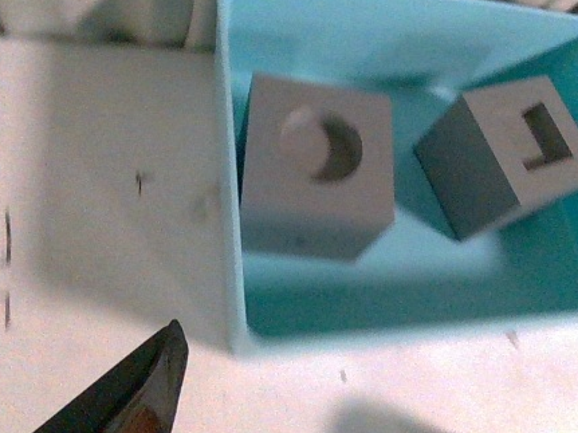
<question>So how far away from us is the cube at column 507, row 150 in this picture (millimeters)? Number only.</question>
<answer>341</answer>
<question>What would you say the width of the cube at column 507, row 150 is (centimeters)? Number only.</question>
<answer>10.6</answer>
